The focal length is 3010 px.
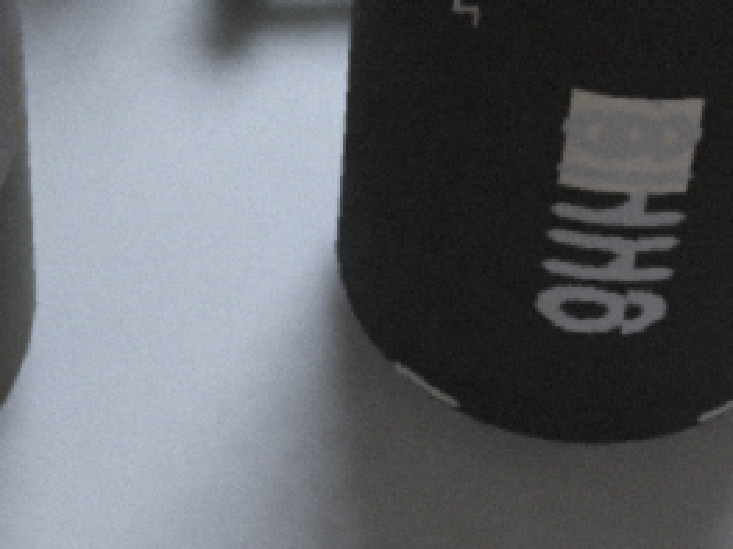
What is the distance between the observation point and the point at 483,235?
1.199ft

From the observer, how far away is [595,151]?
0.348 metres

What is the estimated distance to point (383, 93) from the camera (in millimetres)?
366

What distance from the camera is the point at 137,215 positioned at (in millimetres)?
419

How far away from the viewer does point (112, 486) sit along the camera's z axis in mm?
390

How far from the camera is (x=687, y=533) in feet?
1.277

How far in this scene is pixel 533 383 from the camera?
0.383 m

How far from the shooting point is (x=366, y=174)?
38.0cm
